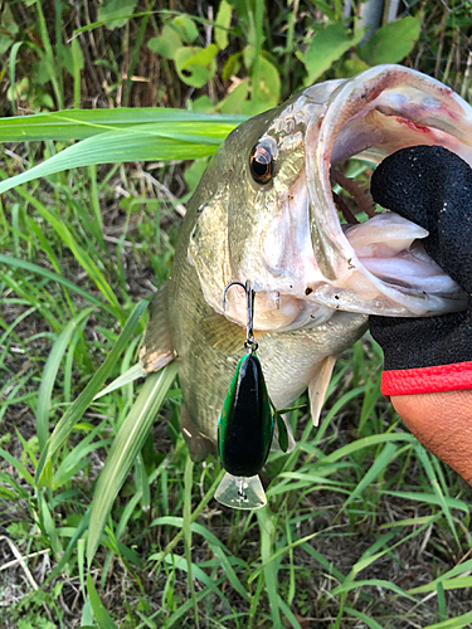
> What's the depth to the fishing lure @ x=246, y=424, in inches? Return JSON.
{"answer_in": 12.1}
> What's the depth to the treble hook @ x=251, y=312, in inches? Return JSON.
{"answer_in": 12.0}
> What's the depth to the long leaf @ x=127, y=449, in inches? Return JSON.
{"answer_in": 16.6}
> What's the depth to the spot at pixel x=293, y=159, in inches? Return JSON.
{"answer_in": 11.7}
> What's the depth to the spot at pixel x=460, y=131, in inches? Return JSON.
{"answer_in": 11.6}
> What's the depth to the spot at pixel x=339, y=257, in inches? Return JSON.
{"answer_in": 11.1}
